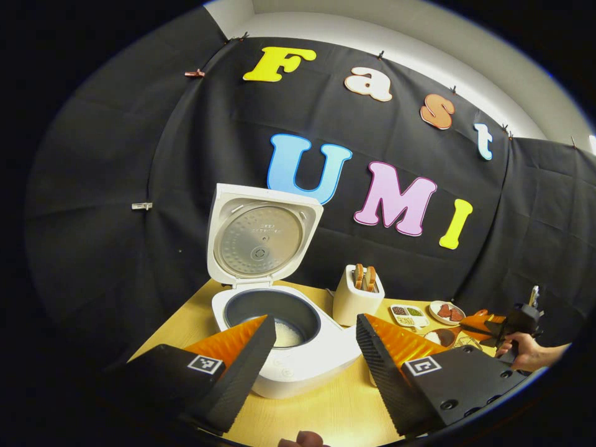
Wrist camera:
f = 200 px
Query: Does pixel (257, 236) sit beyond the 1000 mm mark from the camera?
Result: No
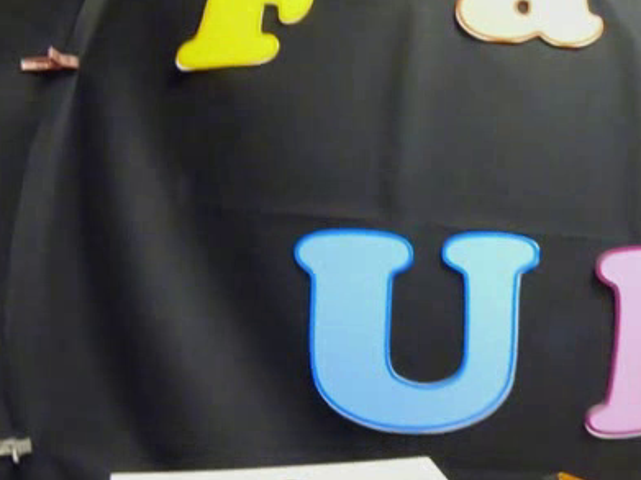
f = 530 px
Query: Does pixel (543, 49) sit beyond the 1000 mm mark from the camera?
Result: No
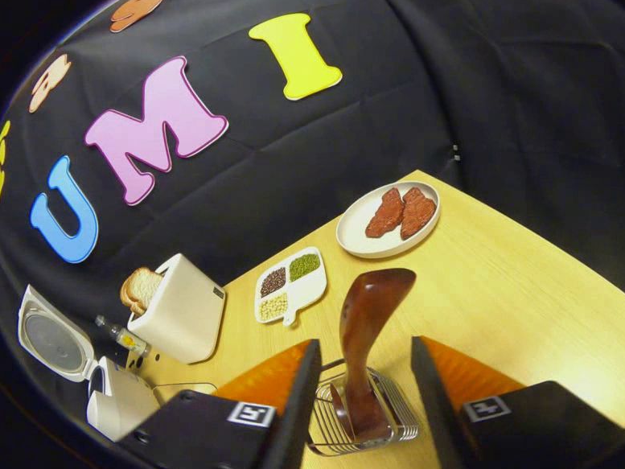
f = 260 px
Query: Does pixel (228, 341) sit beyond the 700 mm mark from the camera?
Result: No
